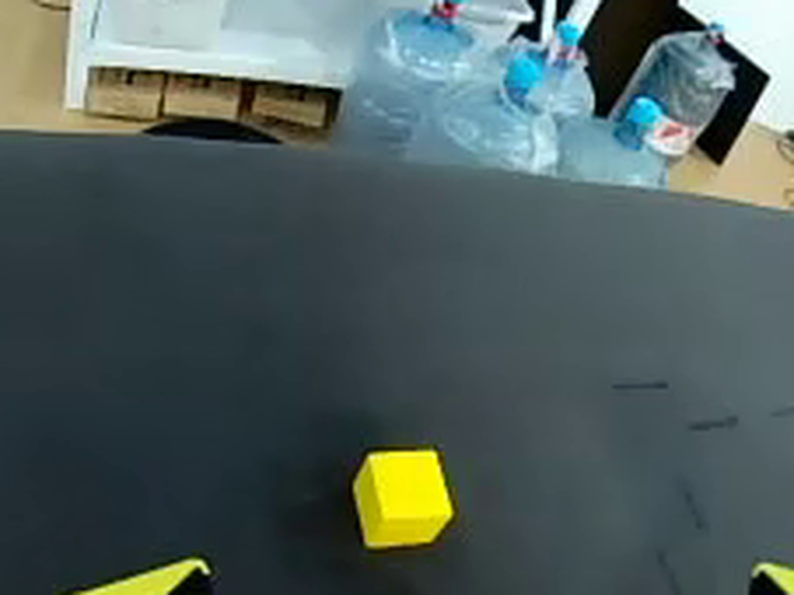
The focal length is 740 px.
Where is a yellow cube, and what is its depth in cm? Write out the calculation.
Pixel: (400, 491)
Endpoints: (398, 454), (406, 545)
Span in pixels = √((406 - 398)² + (545 - 454)²) = 91 px
True span ≈ 3.8 cm
Depth = focal length × true span / span in pixels = 740 × 3.8 / 91 = 30.9 cm
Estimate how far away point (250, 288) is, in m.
0.36
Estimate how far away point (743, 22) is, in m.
2.52
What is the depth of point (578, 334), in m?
0.44
